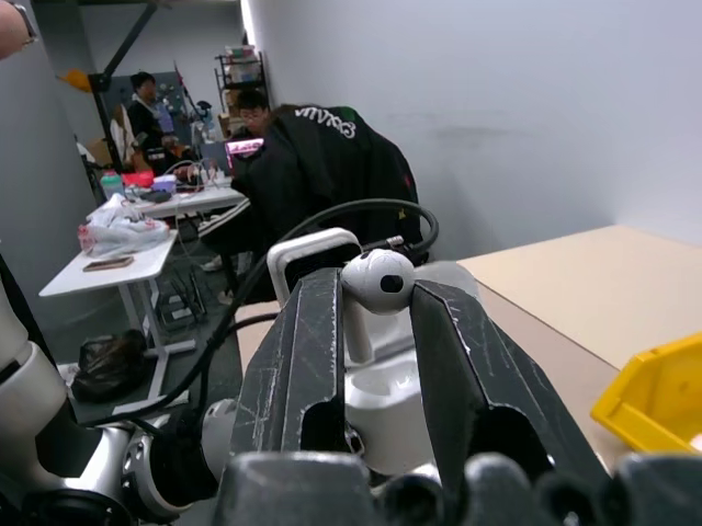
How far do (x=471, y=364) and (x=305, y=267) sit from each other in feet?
0.49

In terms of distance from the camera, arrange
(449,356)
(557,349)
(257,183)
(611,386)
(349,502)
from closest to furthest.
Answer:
(349,502), (449,356), (611,386), (557,349), (257,183)

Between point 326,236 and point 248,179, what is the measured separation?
38.25 inches

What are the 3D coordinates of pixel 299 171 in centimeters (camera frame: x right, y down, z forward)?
(-11.7, -23.3, 111.6)

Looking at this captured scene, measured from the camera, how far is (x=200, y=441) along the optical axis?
0.938 feet

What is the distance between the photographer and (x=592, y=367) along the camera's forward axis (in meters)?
0.46

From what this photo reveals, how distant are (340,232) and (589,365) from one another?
379 millimetres

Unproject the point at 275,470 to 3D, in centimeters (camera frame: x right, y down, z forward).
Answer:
(-0.7, 2.2, 4.6)

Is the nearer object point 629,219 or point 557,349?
point 557,349

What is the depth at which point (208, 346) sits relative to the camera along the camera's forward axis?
0.27 meters

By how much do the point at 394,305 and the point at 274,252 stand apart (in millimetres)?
116

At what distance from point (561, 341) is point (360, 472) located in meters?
0.53

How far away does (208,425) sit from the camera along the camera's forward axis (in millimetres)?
285

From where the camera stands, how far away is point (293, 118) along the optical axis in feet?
3.84

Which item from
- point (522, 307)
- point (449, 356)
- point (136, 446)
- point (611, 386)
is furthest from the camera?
point (522, 307)

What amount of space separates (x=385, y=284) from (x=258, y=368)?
0.04 metres

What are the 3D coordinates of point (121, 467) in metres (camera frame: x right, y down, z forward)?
(-0.151, 0.138, 0.288)

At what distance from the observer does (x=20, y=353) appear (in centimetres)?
26.3

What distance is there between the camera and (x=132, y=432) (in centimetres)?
30.6

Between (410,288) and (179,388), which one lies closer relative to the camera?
(410,288)

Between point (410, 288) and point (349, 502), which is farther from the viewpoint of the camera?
point (410, 288)

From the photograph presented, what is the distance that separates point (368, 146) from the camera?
1252 millimetres

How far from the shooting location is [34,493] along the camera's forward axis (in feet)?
0.85
